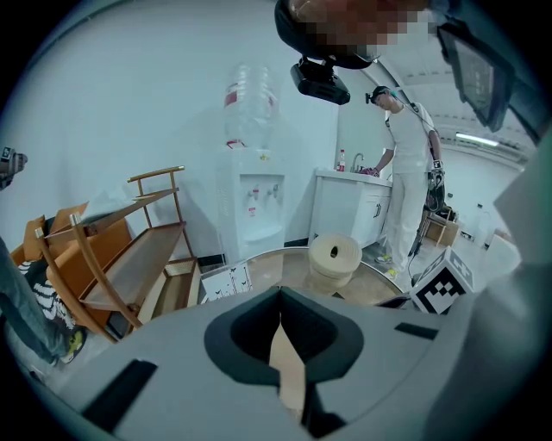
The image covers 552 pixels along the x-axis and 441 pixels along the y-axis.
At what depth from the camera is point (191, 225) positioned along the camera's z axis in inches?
34.75

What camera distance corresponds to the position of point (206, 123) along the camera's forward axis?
26.92 inches

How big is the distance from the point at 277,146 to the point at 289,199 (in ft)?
1.476

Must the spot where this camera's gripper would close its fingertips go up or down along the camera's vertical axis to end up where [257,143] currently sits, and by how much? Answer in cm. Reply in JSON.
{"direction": "up", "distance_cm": 43.0}

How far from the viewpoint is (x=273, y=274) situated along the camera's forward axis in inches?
18.45

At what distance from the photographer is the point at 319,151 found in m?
1.079

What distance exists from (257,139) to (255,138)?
0.033 ft

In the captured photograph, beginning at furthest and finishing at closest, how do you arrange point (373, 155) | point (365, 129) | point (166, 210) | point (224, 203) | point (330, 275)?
point (373, 155)
point (365, 129)
point (166, 210)
point (224, 203)
point (330, 275)

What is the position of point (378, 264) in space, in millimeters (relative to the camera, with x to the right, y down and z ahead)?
(1027, 441, 1089)

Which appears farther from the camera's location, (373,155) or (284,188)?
(373,155)

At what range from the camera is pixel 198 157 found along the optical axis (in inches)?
29.45

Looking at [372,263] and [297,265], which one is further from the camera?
[372,263]

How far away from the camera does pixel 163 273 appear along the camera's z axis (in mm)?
754

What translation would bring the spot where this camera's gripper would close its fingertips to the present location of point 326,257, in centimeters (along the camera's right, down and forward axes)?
(13.8, 5.2, 25.2)

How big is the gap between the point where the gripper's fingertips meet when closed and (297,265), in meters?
0.418

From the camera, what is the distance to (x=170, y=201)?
0.766 metres

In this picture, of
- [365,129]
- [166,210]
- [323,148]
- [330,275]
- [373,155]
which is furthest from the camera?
[373,155]

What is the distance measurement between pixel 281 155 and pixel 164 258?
0.706 meters

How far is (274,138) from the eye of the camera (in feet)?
2.934

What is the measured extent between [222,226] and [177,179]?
49.4 cm

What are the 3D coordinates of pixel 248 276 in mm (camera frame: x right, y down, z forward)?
(-58, 112, 252)

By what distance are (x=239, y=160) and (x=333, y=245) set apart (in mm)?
469

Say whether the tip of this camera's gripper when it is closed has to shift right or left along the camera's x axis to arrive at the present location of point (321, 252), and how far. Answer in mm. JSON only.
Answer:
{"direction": "right", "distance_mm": 126}

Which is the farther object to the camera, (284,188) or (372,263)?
(372,263)

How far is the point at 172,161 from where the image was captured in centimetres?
68.2

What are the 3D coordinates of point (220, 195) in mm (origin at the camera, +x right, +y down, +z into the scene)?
(-299, -136, 649)

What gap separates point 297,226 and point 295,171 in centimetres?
52.6
